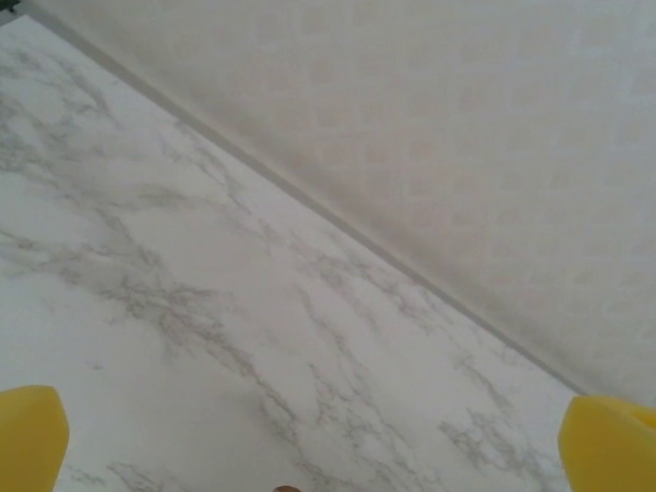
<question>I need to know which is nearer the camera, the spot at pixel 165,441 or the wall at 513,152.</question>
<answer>spot at pixel 165,441</answer>
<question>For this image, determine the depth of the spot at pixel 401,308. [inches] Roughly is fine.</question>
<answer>22</answer>
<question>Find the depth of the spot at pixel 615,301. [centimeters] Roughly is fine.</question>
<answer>59</answer>
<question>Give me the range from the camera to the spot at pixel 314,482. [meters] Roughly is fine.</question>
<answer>0.38</answer>
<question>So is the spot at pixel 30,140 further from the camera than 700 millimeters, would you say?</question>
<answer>no</answer>
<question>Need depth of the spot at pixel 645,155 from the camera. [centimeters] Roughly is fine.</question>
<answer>47</answer>
